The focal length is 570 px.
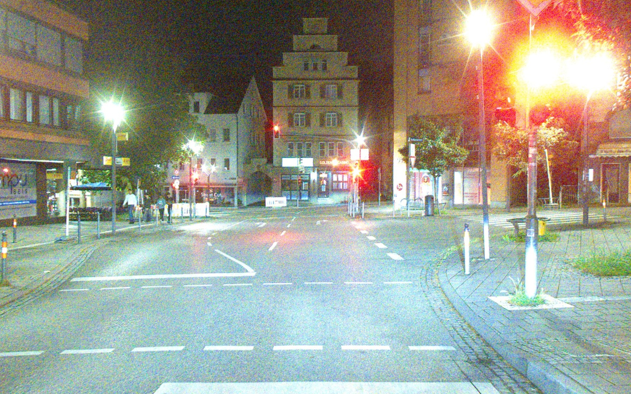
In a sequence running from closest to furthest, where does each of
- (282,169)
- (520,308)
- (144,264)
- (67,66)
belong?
(520,308), (144,264), (67,66), (282,169)

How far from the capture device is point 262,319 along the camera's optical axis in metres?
7.22

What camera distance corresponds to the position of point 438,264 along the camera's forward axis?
12287 mm

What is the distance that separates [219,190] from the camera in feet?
225

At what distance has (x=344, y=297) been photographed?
855 centimetres

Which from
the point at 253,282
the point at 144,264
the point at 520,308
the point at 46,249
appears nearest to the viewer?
the point at 520,308

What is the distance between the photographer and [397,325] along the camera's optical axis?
6.78 metres

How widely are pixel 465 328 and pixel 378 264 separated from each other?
5794 millimetres

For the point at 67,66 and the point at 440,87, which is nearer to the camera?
the point at 67,66

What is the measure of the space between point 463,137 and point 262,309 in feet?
111

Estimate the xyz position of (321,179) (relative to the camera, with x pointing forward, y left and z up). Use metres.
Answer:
(64.73, -0.62, 1.86)

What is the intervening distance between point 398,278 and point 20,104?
22628 millimetres

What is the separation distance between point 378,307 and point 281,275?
3496 mm

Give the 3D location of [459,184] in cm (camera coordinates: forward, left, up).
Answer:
(4669, -1186, 97)

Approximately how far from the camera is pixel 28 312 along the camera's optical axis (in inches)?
317

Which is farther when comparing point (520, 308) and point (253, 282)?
point (253, 282)

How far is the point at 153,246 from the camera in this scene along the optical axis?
61.6ft

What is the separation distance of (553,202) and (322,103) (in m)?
37.0

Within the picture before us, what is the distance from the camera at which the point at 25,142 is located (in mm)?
22701

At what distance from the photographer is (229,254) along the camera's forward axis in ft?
50.2

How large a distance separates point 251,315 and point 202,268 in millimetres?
5352

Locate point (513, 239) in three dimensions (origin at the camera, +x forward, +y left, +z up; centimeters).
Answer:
(1600, -559, -115)

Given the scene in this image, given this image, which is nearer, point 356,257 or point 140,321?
point 140,321
